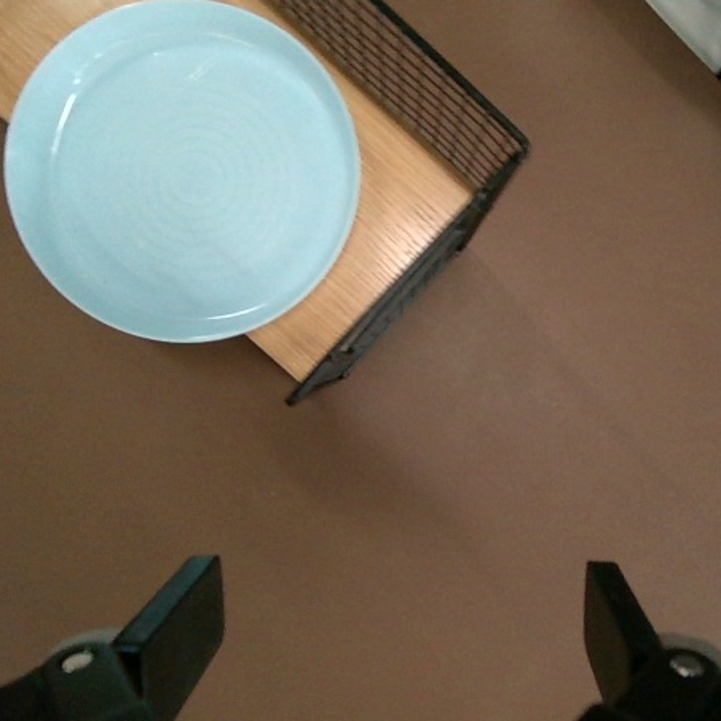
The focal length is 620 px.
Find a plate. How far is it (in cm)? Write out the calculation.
Pixel: (182, 166)
Edge pixels: (5, 169), (359, 169)
Size in pixels = 359 - 5 = 354 px
Physical size ≈ 18.4 cm
Depth = focal length * physical size / size in pixels = 620 * 18.4 / 354 = 32.2 cm
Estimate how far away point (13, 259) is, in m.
0.496
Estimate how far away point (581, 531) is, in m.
0.529
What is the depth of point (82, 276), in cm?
33.2
